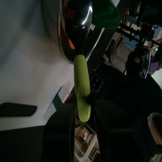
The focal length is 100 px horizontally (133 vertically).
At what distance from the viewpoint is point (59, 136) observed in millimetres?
69

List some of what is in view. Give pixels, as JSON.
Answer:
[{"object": "bowl", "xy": [61, 48]}, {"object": "spoon", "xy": [82, 95]}]

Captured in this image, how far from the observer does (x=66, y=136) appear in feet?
0.228

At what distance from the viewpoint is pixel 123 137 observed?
0.072 m

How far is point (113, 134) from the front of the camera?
0.234 feet

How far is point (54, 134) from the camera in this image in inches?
2.73
